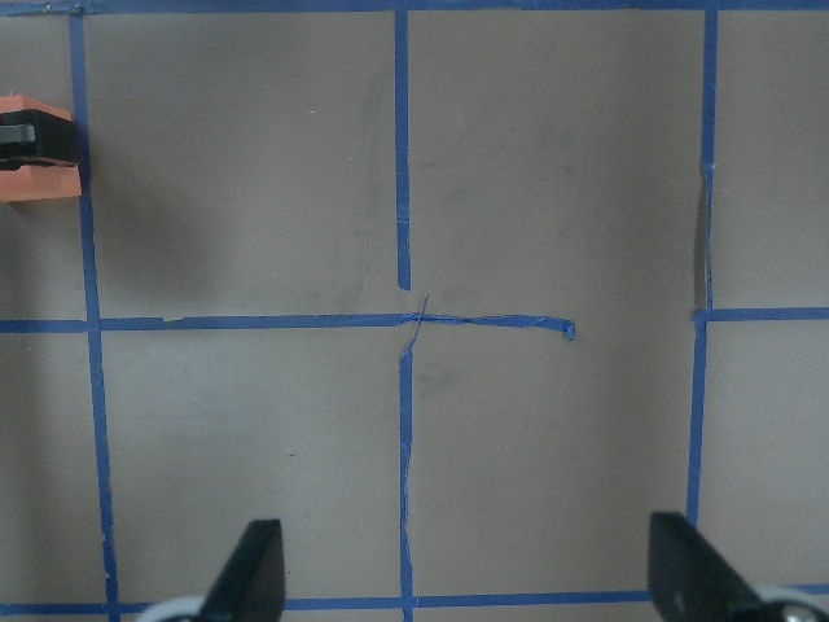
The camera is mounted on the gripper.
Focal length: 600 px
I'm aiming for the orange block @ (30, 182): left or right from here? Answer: Left
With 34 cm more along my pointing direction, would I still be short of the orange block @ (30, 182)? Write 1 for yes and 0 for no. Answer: 0
